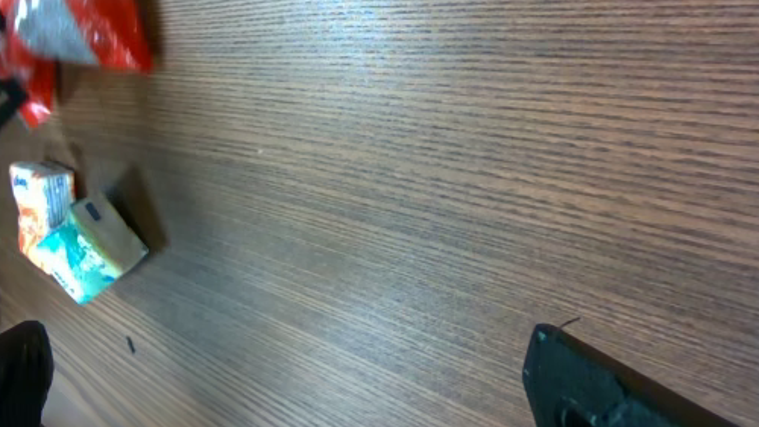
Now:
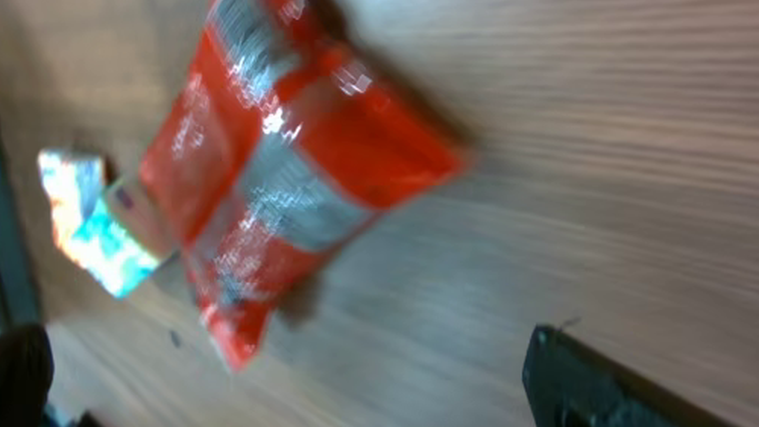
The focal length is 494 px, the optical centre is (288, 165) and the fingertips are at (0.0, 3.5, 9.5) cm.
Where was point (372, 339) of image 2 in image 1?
[305, 345]
